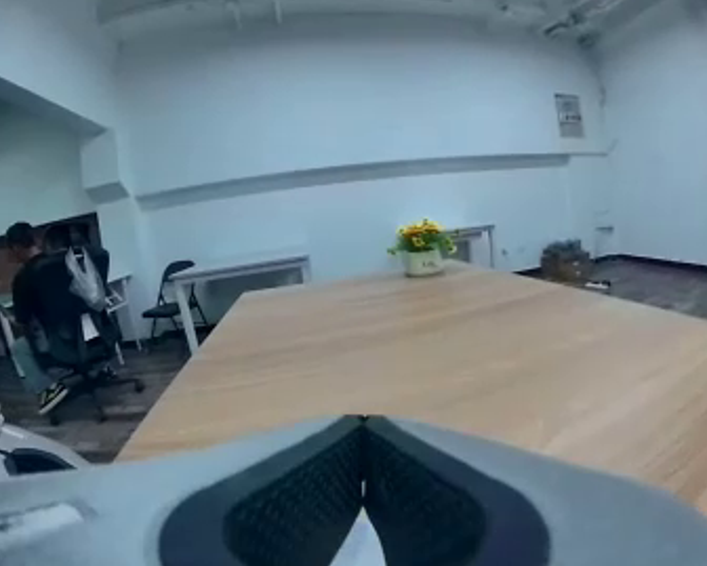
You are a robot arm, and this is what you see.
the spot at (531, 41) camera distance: 9 ft
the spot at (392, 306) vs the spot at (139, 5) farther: the spot at (139, 5)
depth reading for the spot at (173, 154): 8 ft
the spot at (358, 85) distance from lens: 9 ft
